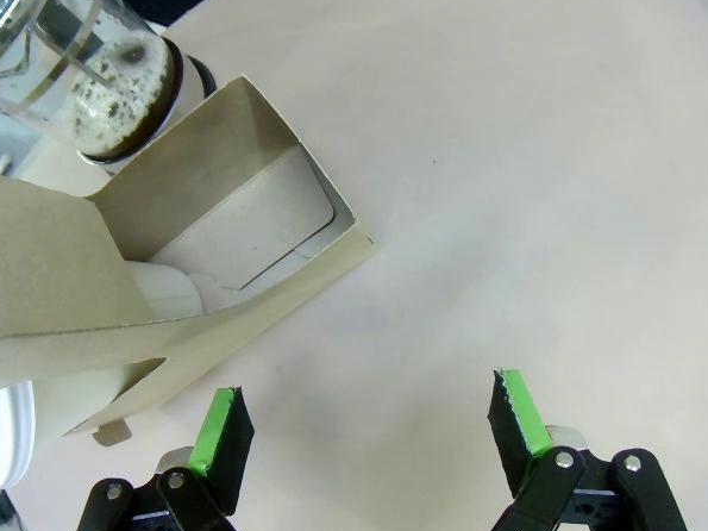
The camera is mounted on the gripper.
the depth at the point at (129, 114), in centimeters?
19.1
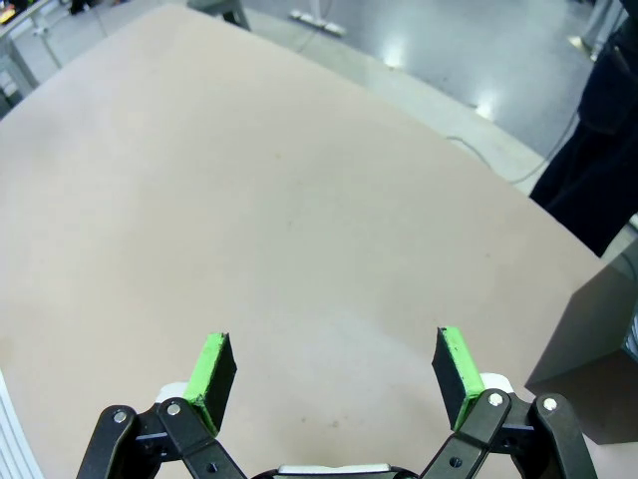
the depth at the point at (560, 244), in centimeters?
32.7
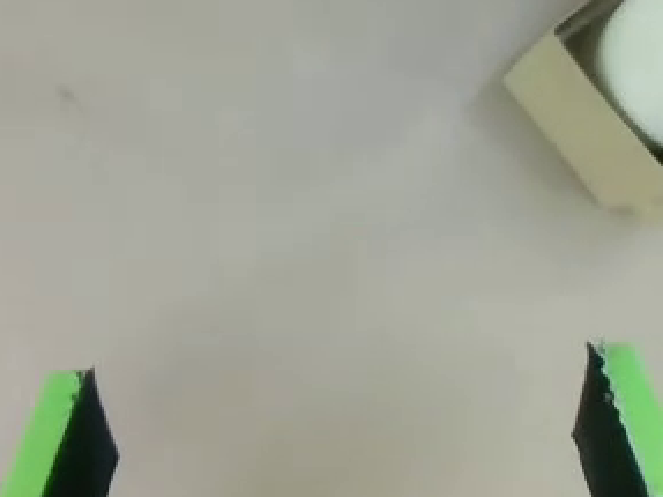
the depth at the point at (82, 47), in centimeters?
39.2
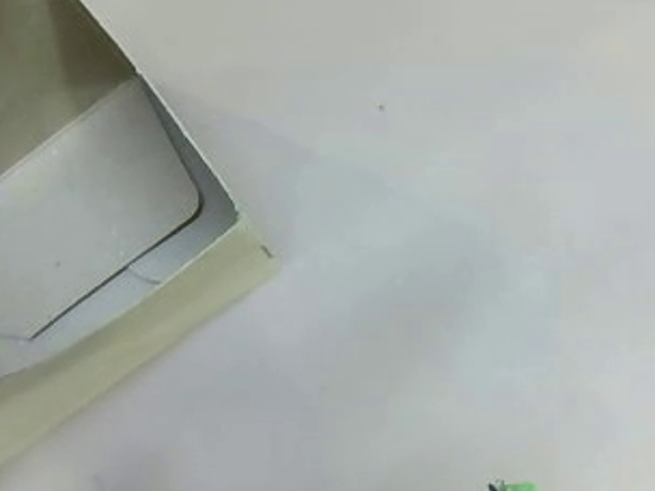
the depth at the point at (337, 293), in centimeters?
24.4
